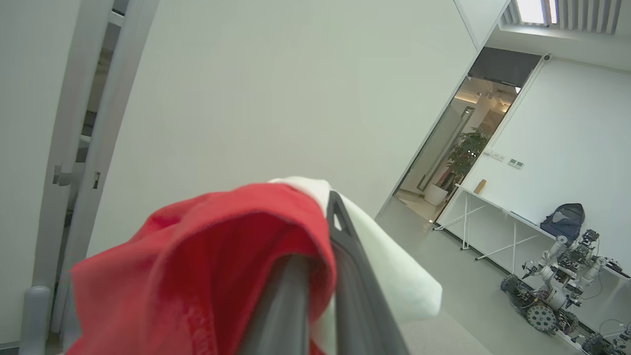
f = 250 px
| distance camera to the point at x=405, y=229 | 10.2 ft |
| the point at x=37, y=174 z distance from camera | 1.3 ft |
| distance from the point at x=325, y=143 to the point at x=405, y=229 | 8.9 ft |
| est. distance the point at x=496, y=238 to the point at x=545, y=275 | 2.9 ft |
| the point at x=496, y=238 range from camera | 10.3 ft |
